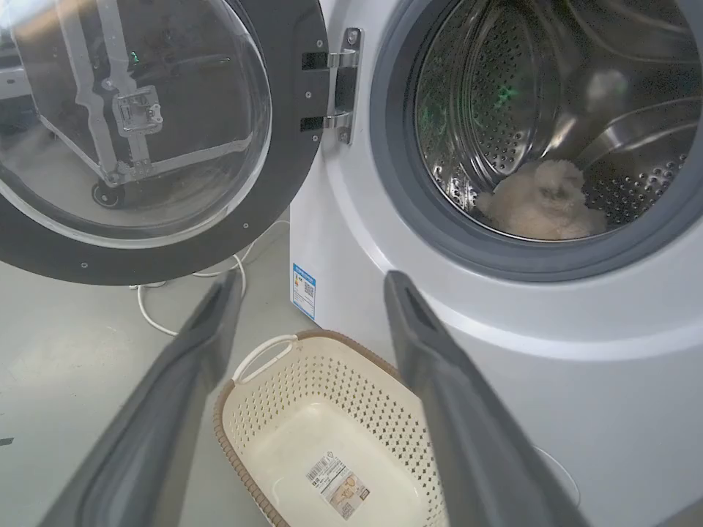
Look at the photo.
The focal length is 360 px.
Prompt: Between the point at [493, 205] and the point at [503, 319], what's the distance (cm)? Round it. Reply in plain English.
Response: In the real scene, the point at [493, 205] and the point at [503, 319] are separated by 28 cm, point to point.

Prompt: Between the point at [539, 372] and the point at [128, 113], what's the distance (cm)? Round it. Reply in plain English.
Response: In the real scene, the point at [539, 372] and the point at [128, 113] are separated by 50 cm, point to point.

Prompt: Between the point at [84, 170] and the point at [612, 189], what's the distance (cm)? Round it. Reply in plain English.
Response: In the real scene, the point at [84, 170] and the point at [612, 189] are separated by 75 cm, point to point.

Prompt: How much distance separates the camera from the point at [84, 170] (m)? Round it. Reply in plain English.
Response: The distance from the camera to the point at [84, 170] is 0.30 m.

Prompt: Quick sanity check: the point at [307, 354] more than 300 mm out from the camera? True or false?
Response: True

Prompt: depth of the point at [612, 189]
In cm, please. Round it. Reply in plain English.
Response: From the viewpoint of this photo, the point at [612, 189] is 63 cm away.

